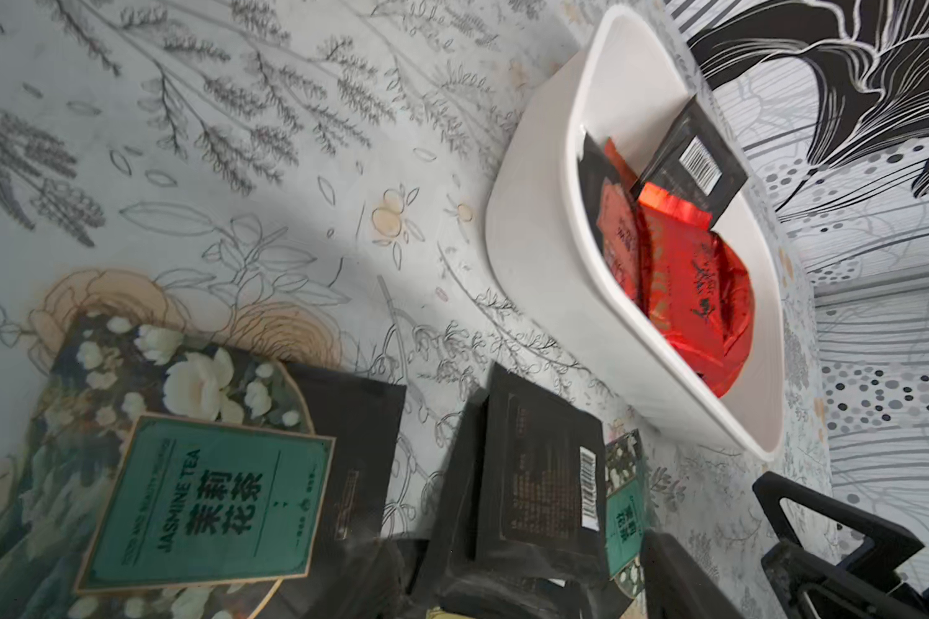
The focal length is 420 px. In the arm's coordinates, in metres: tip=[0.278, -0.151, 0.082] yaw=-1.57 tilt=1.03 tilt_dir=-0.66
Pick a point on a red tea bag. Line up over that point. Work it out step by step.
Red tea bag: pixel (698, 291)
Spot straight below the gripper: (371, 519)
Error right in the image ~ 0.154 m
Error up in the image ~ 0.097 m
Image right, in the arm's axes = (cos(yaw), sin(yaw)) = (cos(-1.57), sin(-1.57)) = (0.001, -1.000)
Image up, in the arm's axes = (-sin(yaw), cos(yaw)) = (1.000, 0.001)
Move = error right * image right + error up * image up = 0.154 * (0.001, -1.000) + 0.097 * (1.000, 0.001) = (0.097, -0.154) m
New position = tip + move = (0.278, -0.151) + (0.097, -0.154) = (0.375, -0.305) m
Length of the move = sqrt(0.097**2 + (-0.154)**2) = 0.182 m
Already lined up (within 0.02 m)? 0.182 >= 0.02, so no
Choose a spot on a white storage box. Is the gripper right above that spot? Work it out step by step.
White storage box: pixel (615, 95)
Spot straight below the gripper: (371, 519)
Error right in the image ~ 0.118 m
Error up in the image ~ 0.210 m
Image right, in the arm's axes = (cos(yaw), sin(yaw)) = (cos(-1.57), sin(-1.57)) = (0.001, -1.000)
Image up, in the arm's axes = (-sin(yaw), cos(yaw)) = (1.000, 0.001)
Move = error right * image right + error up * image up = 0.118 * (0.001, -1.000) + 0.210 * (1.000, 0.001) = (0.210, -0.118) m
New position = tip + move = (0.278, -0.151) + (0.210, -0.118) = (0.488, -0.269) m
Length of the move = sqrt(0.210**2 + (-0.118)**2) = 0.241 m
Lined up (within 0.02 m)? 0.241 >= 0.02, so no
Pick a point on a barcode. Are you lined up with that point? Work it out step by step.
Barcode: pixel (586, 454)
Spot straight below the gripper: (371, 519)
Error right in the image ~ 0.113 m
Error up in the image ~ 0.016 m
Image right, in the arm's axes = (cos(yaw), sin(yaw)) = (cos(-1.57), sin(-1.57)) = (0.001, -1.000)
Image up, in the arm's axes = (-sin(yaw), cos(yaw)) = (1.000, 0.001)
Move = error right * image right + error up * image up = 0.113 * (0.001, -1.000) + 0.016 * (1.000, 0.001) = (0.016, -0.113) m
New position = tip + move = (0.278, -0.151) + (0.016, -0.113) = (0.294, -0.264) m
Length of the move = sqrt(0.016**2 + (-0.113)**2) = 0.114 m
Lined up (within 0.02 m)? 0.114 >= 0.02, so no
